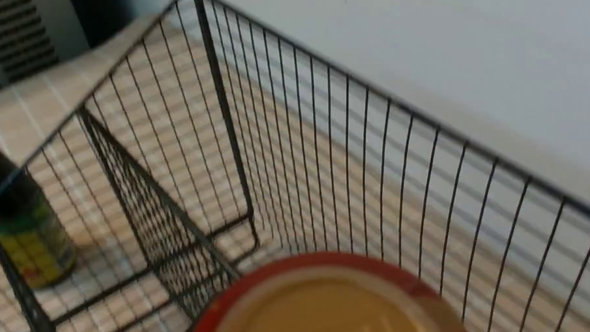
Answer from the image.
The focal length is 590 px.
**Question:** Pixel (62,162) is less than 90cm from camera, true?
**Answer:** yep

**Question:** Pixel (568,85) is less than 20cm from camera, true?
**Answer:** nope

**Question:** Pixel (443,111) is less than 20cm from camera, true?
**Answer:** nope

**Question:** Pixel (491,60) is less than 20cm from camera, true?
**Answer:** nope

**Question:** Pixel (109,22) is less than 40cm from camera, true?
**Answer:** nope

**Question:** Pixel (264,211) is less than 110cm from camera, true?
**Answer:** yep

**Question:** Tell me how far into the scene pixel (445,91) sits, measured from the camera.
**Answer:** 45.1cm

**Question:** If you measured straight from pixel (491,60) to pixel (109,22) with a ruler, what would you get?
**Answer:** 76.4cm

